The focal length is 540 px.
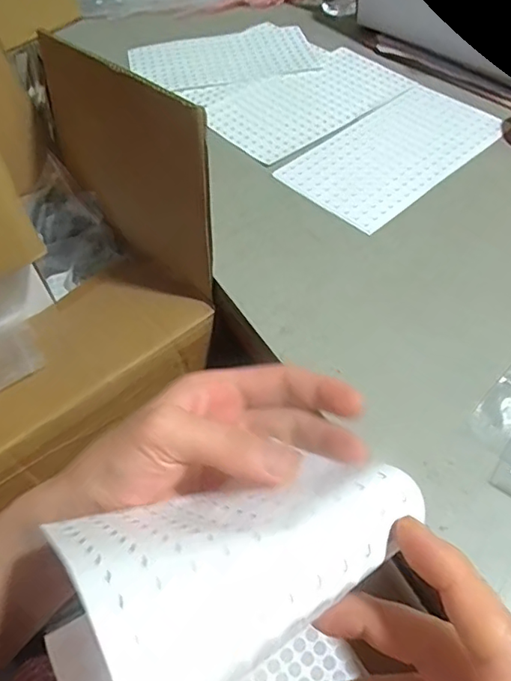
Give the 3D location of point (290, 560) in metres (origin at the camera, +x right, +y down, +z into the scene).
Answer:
(0.012, 0.073, 0.177)

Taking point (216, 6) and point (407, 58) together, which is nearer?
point (407, 58)

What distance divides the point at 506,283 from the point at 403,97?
28.6 cm

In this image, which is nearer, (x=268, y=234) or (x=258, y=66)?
(x=268, y=234)

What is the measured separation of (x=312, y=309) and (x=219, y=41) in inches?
18.02

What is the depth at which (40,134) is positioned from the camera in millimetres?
611

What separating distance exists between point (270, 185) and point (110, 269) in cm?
19.1

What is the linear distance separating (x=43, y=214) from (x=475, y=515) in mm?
555

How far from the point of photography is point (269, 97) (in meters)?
0.613

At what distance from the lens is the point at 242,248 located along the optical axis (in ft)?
1.556

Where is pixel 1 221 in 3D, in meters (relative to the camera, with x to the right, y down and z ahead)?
(-0.204, -0.095, 0.429)

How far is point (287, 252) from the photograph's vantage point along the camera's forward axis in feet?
1.560

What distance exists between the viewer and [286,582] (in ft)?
0.567

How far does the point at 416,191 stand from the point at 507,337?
0.181 m

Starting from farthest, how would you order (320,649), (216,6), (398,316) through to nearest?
1. (216,6)
2. (398,316)
3. (320,649)

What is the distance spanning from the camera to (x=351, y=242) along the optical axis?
1.557 ft

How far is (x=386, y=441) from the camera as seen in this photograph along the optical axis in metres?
0.359

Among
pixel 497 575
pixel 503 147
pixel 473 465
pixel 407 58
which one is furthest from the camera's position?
pixel 407 58

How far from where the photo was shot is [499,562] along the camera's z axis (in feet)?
1.011

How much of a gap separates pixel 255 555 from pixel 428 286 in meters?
0.319

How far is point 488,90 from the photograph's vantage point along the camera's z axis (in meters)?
0.598

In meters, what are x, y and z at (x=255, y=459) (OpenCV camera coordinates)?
(0.000, 0.054, 0.244)

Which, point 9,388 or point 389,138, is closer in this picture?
point 9,388
